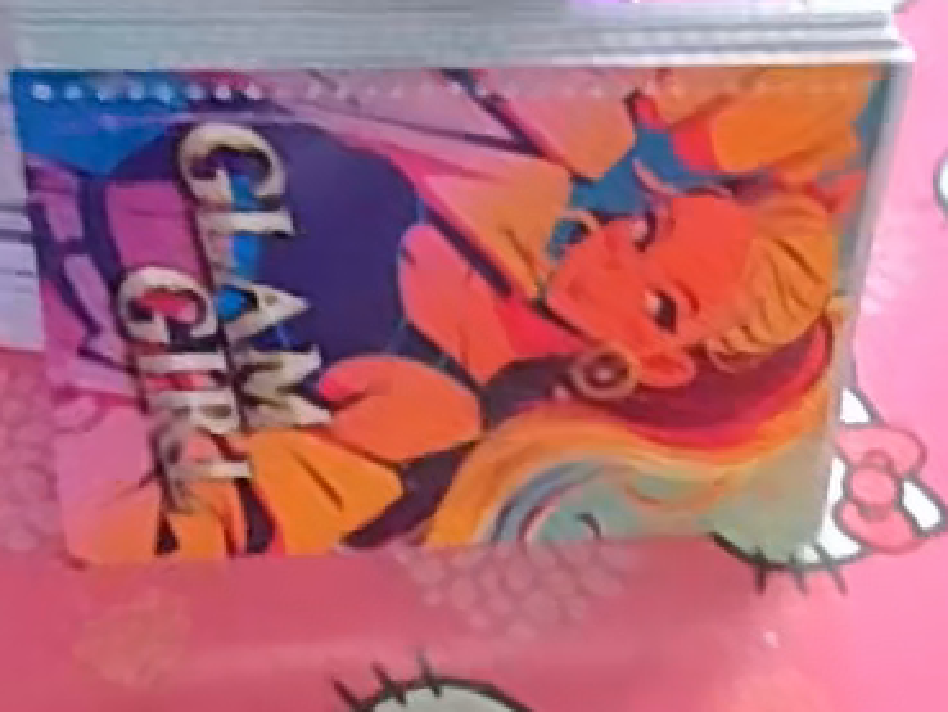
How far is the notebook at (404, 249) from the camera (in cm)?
41.1
